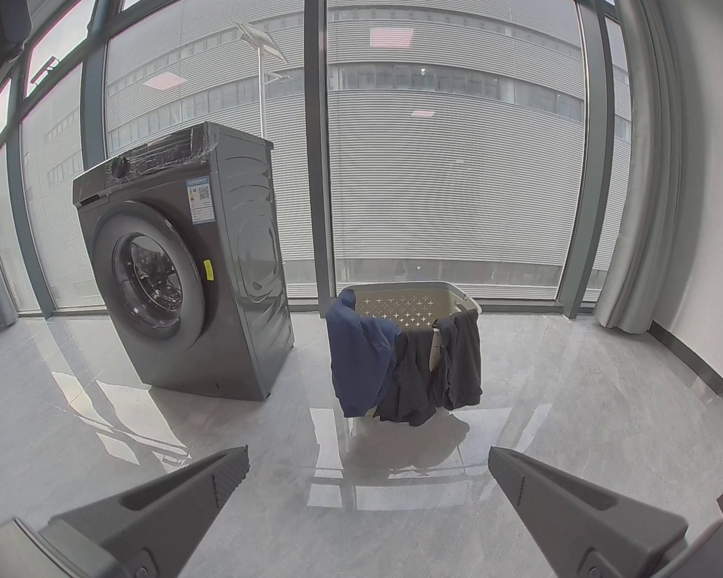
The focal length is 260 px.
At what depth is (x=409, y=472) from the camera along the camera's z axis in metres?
0.553

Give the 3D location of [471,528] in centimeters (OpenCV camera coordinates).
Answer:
(25.0, 52.7, 39.6)

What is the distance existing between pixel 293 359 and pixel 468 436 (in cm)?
72.3

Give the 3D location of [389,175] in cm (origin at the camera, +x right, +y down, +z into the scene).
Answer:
(13.6, -57.0, 124.2)

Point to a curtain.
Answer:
(637, 190)

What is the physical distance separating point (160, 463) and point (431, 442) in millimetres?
809

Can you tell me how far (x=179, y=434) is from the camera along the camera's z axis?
63.5 centimetres

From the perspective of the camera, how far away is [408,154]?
1.199m

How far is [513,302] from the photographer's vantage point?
4.609 ft

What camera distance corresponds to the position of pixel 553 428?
0.627m

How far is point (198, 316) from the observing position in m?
0.601

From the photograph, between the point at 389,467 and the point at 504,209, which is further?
the point at 504,209

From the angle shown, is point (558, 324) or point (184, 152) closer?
point (184, 152)

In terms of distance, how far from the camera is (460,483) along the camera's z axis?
510mm

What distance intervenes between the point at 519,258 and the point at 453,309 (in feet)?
2.864

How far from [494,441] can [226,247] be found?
0.908 metres

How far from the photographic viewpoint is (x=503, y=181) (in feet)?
3.991

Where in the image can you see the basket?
(416, 304)

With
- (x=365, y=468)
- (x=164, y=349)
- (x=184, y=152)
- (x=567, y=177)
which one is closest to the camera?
(x=184, y=152)
